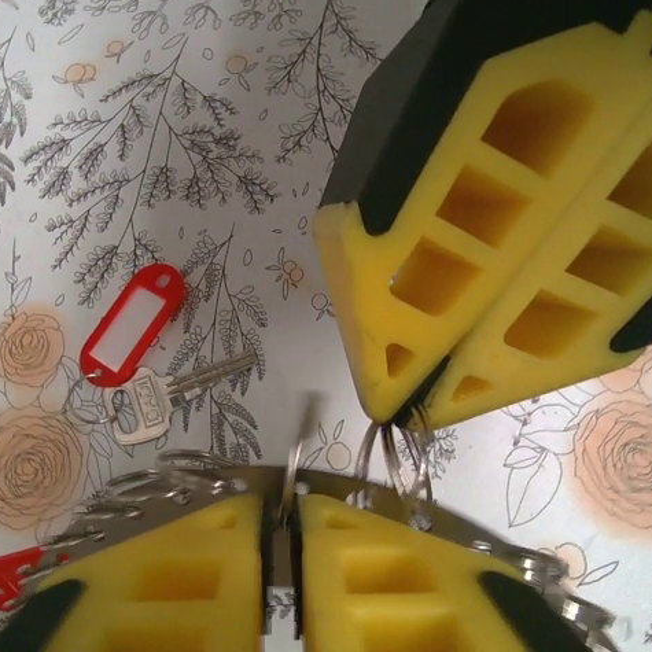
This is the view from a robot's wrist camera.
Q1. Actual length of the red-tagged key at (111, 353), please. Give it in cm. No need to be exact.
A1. approx. 5 cm

